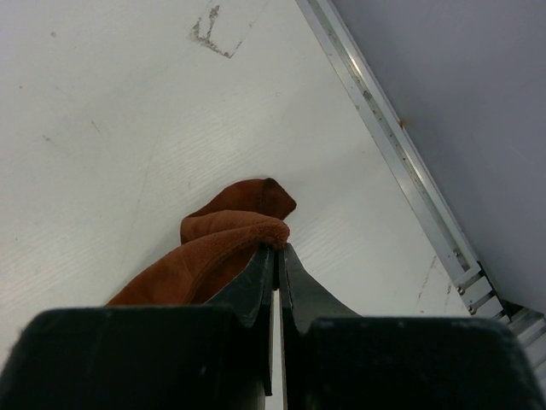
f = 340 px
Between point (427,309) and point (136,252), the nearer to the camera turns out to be point (136,252).
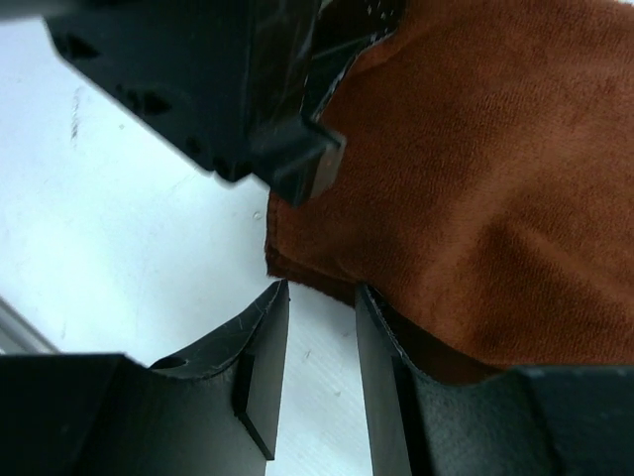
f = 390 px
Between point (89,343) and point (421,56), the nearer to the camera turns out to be point (421,56).
